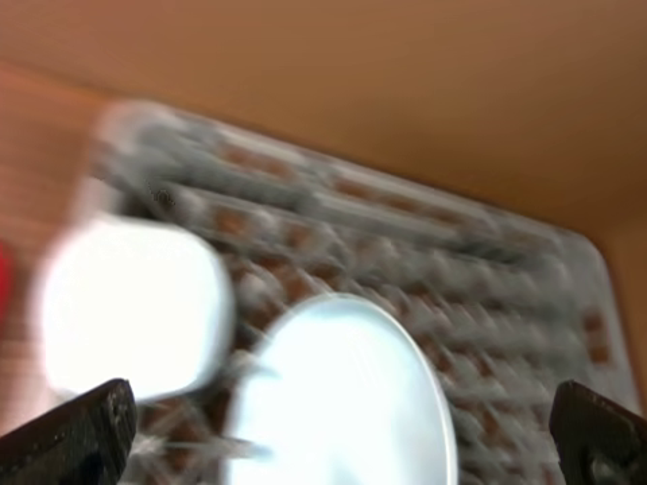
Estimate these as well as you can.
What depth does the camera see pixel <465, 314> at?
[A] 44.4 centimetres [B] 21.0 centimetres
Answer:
A
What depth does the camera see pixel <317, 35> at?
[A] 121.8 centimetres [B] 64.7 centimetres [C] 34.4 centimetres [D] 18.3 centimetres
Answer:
C
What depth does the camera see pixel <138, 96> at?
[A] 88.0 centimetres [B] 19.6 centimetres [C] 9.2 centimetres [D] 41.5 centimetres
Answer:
D
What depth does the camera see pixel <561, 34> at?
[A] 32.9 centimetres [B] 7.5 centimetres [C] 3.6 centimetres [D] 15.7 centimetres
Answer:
A
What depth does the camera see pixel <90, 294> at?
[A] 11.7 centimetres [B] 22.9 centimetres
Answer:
B
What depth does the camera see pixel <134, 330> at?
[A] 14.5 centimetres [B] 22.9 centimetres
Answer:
B
